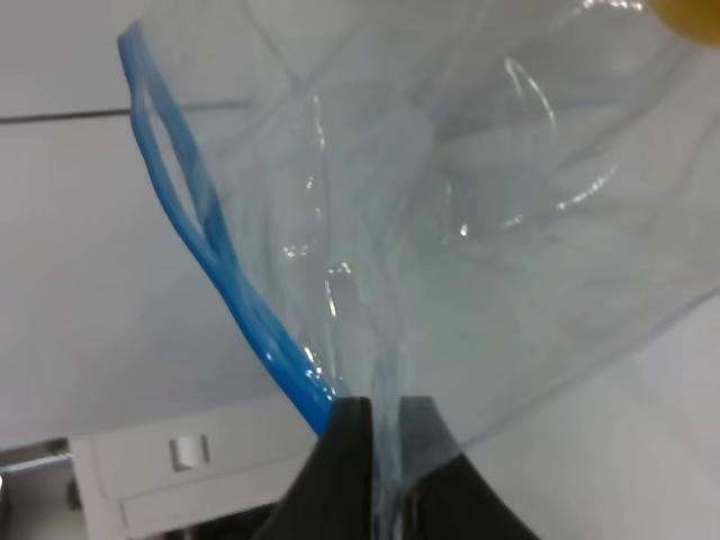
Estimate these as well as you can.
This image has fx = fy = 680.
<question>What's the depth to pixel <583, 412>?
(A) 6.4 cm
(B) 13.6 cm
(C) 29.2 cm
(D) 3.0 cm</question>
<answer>C</answer>
